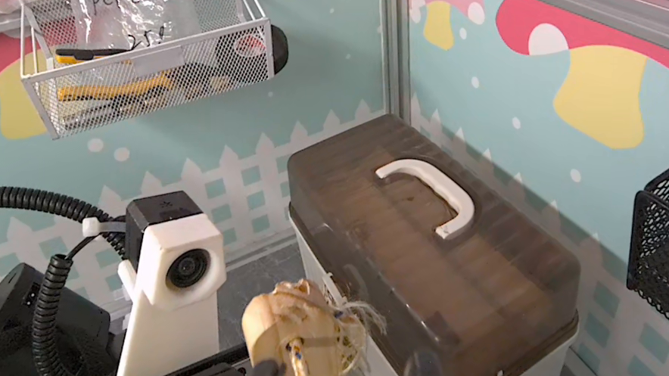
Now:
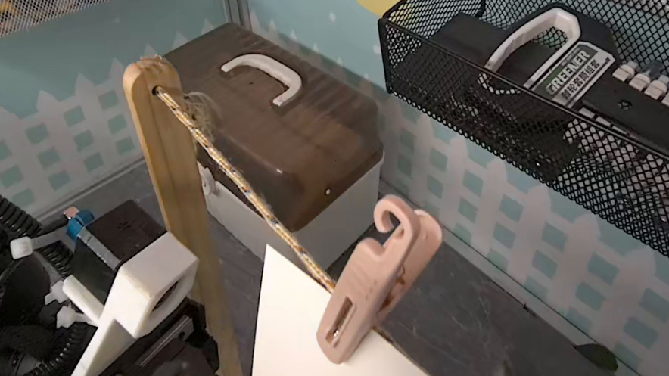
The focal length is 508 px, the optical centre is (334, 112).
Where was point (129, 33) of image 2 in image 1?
[280, 108]
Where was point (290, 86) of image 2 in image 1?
[459, 212]
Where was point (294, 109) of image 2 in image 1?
[464, 246]
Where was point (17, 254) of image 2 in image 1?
moved
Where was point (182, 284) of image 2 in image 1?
moved
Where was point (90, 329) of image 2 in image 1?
out of view
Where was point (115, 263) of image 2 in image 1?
moved
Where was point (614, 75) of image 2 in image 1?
out of view
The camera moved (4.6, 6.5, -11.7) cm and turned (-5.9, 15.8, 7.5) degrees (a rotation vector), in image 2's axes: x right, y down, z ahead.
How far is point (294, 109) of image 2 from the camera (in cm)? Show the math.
In image 1: (464, 246)
Lens distortion: small, but non-square pixels can throw off triangulation
Depth by eye: about 63.8 cm
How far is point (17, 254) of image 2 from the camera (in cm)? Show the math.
In image 1: it moved, so can't triangulate
Depth by eye: about 22.9 cm
